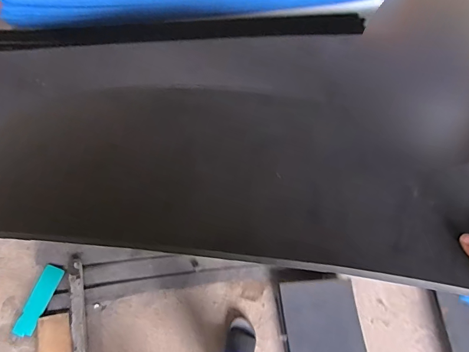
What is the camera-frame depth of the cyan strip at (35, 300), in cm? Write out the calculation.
Opposite edges: (57, 265), (18, 337)
Actual size across the view: about 33.5 cm
Size in the image = sqrt((57 - 18)^2 + (337 - 265)^2) = 82 px
Focal length: about 380 px
Distance from the camera = focal length * actual size / size in the image = 380 * 33.5 / 82 = 155.2 cm
